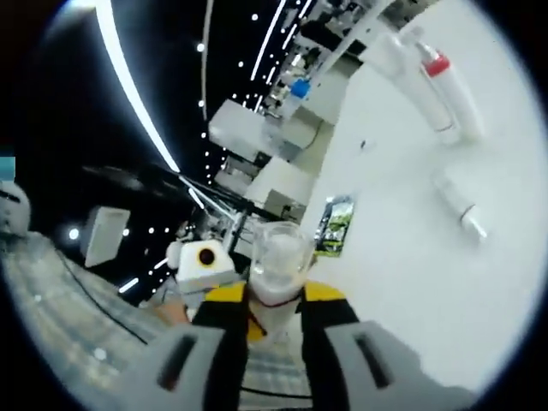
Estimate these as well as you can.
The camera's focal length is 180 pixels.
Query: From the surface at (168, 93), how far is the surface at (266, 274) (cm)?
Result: 341
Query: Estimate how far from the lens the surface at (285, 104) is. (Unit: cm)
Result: 294
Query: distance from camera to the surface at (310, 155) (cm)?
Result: 334
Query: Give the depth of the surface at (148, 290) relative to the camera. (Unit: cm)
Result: 415
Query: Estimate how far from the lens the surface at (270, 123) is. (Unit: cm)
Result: 363
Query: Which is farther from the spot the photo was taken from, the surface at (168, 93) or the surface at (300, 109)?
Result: surface at (300, 109)
